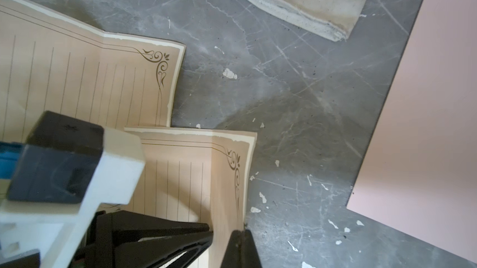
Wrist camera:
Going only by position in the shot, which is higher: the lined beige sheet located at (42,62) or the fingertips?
the lined beige sheet located at (42,62)
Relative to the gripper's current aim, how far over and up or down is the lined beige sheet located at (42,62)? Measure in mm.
198 millimetres left; 65 millimetres up
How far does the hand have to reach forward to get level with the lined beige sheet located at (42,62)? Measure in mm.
133 millimetres
